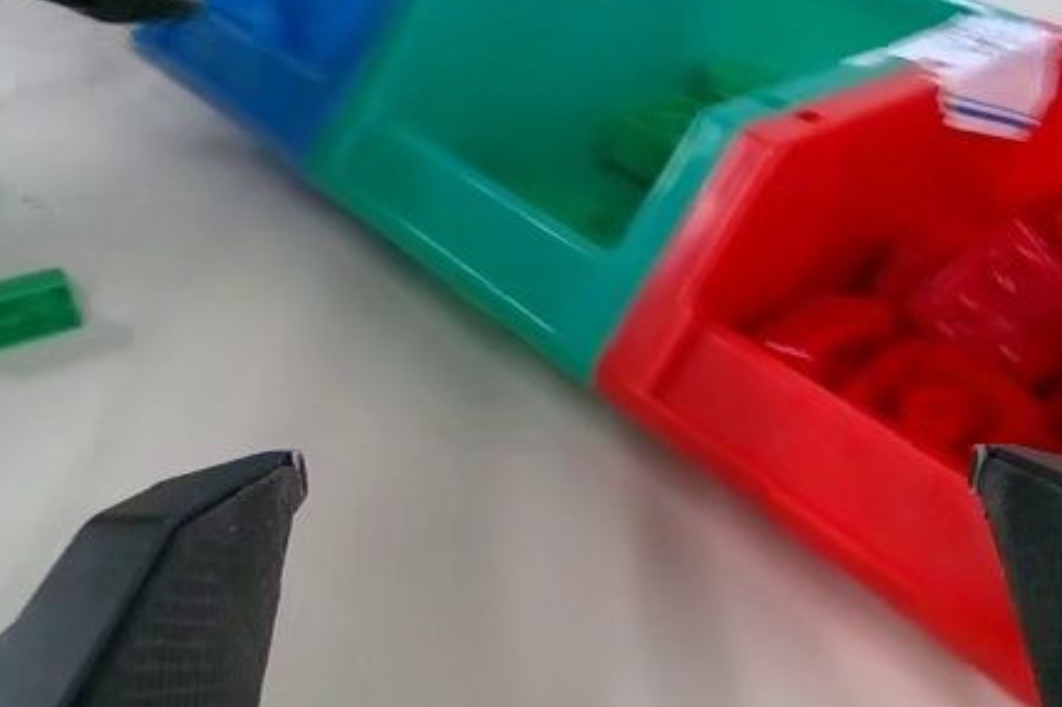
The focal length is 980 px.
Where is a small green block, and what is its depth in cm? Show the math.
Position in the image: (28, 306)
Edge pixels: (0, 280), (17, 343)
Size in the image = sqrt((17 - 0)^2 + (343 - 280)^2) = 65 px
Real size ≈ 1.7 cm
Distance from the camera = focal length * real size / size in the image = 980 * 1.7 / 65 = 25.6 cm
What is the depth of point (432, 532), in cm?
21.8
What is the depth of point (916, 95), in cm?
24.2
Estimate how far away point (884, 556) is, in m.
0.192
